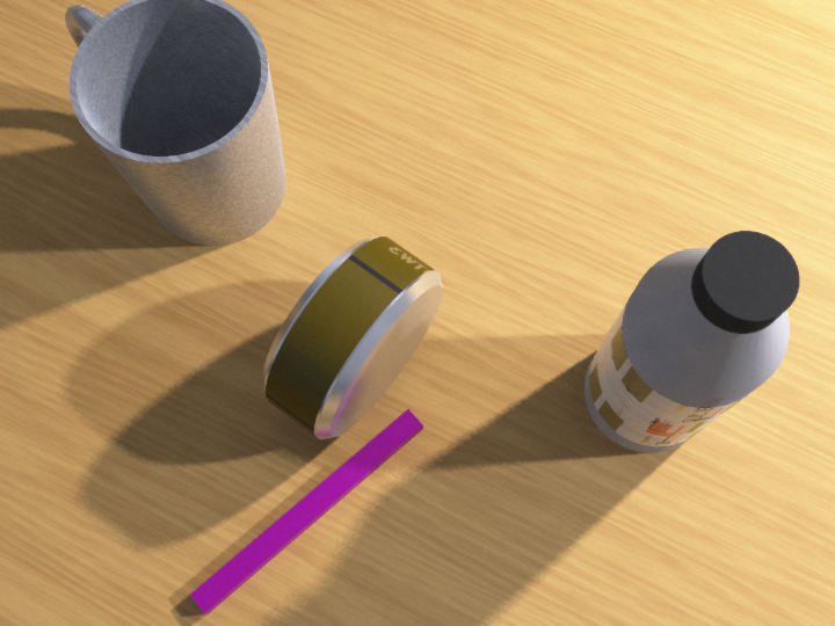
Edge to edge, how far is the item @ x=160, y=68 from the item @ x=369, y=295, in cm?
Around 5.8 centimeters.
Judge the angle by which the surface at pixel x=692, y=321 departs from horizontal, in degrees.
Around 63 deg.
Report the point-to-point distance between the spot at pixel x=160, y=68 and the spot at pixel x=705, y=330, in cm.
Around 26.7 centimeters.
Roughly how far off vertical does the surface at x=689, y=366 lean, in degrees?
Around 27 deg.
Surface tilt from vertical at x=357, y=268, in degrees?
Around 69 deg.
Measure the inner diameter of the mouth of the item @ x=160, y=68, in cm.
Around 7.3 centimeters.
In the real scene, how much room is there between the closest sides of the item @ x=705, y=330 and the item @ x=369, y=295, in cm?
Around 7.1 centimeters.
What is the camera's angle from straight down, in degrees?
Around 19 deg.
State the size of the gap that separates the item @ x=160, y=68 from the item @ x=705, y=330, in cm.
Around 16.1 centimeters.
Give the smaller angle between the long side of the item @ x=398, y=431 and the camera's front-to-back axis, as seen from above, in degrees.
Around 50 deg.
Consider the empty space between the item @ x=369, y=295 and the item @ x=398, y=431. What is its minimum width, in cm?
Around 1.0 centimeters.
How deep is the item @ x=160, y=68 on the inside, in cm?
Around 9.4 centimeters.
